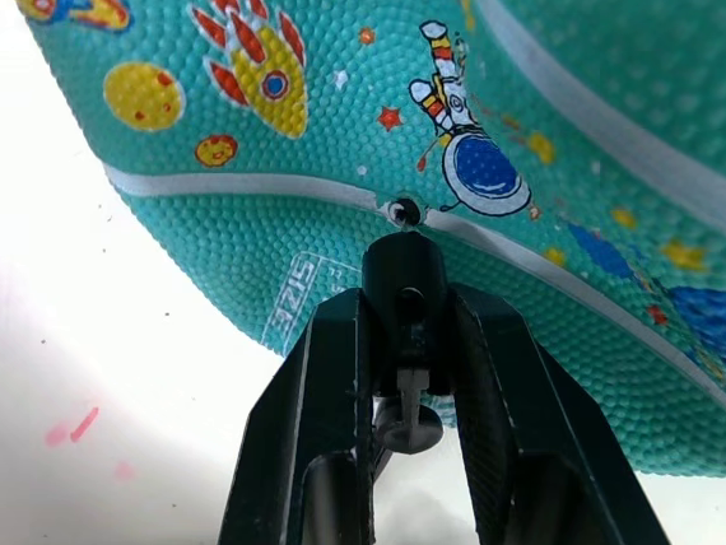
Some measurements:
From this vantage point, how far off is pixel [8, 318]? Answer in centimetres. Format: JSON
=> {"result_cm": 19.0}
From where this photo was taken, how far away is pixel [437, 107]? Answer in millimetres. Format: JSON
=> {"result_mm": 98}
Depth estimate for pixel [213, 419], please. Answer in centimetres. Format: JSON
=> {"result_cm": 17.2}
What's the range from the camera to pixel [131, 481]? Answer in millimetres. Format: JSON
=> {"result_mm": 172}
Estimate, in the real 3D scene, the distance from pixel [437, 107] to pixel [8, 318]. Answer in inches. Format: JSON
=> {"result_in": 7.3}
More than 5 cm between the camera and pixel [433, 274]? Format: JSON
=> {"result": true}
